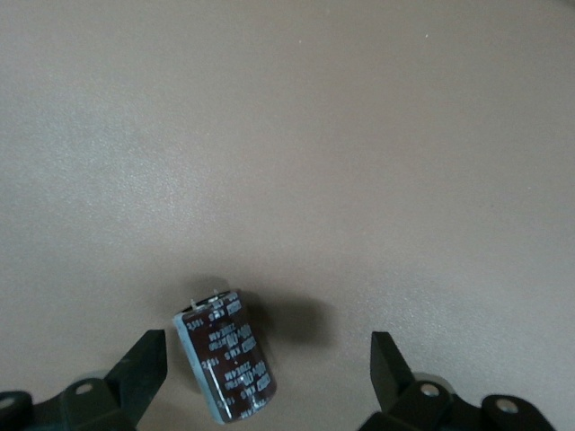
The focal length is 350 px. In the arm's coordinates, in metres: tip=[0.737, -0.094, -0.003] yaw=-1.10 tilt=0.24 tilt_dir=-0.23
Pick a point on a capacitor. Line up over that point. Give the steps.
Capacitor: at (226, 355)
Spot straight below the gripper: (268, 350)
Offset right in the picture ≈ -0.019 m
Offset up in the picture ≈ 0.007 m
Picture right, in the arm's axes = (cos(yaw), sin(yaw)) = (cos(-1.10), sin(-1.10)) = (0.454, -0.891)
Picture up, in the arm's axes = (-sin(yaw), cos(yaw)) = (0.891, 0.454)
Move = offset right × picture right + offset up × picture up = -0.019 × (0.454, -0.891) + 0.007 × (0.891, 0.454) = (-0.002, 0.020) m
New position = tip + move = (0.737, -0.094) + (-0.002, 0.020) = (0.735, -0.074) m
Distance to move = √((-0.002)² + 0.020²) = 0.02010 m
Lined up before the move (within 0.02 m)? 0.02010 ≥ 0.02, so no
